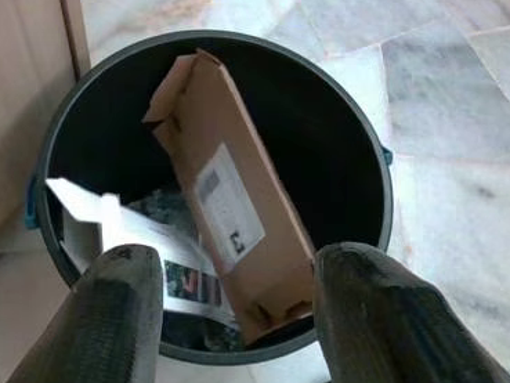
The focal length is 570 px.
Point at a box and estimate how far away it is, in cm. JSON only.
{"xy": [250, 227], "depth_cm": 50.5}
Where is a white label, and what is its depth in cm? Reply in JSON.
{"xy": [223, 197], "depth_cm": 52.8}
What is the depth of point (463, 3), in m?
0.904
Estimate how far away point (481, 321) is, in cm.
73.3
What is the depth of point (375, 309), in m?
0.072
